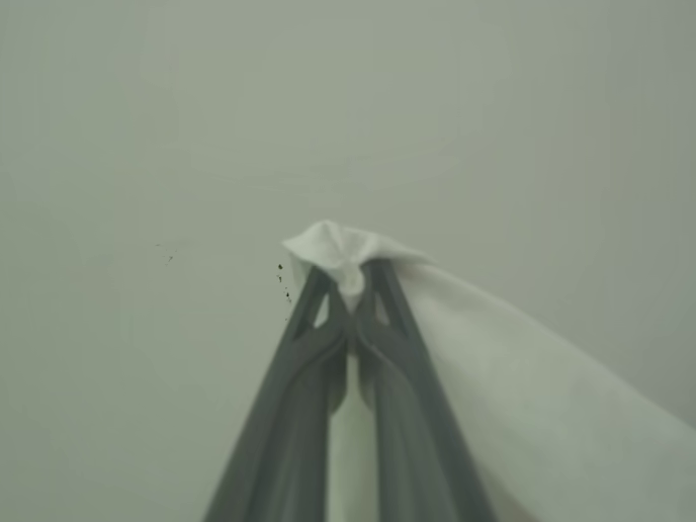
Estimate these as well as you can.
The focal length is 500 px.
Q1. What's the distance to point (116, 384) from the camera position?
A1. approximately 43.9 cm

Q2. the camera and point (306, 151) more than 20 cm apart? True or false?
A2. true

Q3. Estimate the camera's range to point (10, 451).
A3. approximately 42.8 cm

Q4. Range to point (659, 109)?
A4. approximately 48.7 cm

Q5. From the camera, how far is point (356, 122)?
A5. approximately 45.1 cm

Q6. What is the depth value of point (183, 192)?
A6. approximately 43.8 cm

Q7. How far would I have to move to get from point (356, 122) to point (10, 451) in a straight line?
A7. approximately 41.0 cm

